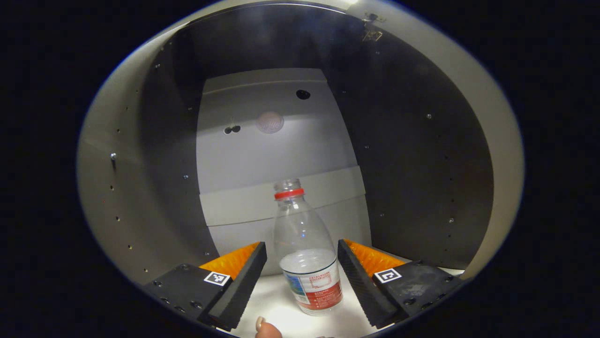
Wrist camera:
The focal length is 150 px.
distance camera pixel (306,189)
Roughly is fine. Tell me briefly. The distance from the camera to pixel (306,189) is 31 centimetres.
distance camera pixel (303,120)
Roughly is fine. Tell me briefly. The distance from the camera to pixel (303,120) is 34 centimetres.
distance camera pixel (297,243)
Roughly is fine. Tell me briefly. The distance from the camera to pixel (297,243) is 14 centimetres.
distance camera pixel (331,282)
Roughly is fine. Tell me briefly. The distance from the camera to pixel (331,282) is 12 centimetres.
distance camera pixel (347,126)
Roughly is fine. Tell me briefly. The distance from the camera to pixel (347,126) is 34 centimetres.
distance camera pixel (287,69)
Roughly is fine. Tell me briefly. The distance from the camera to pixel (287,69) is 36 centimetres.
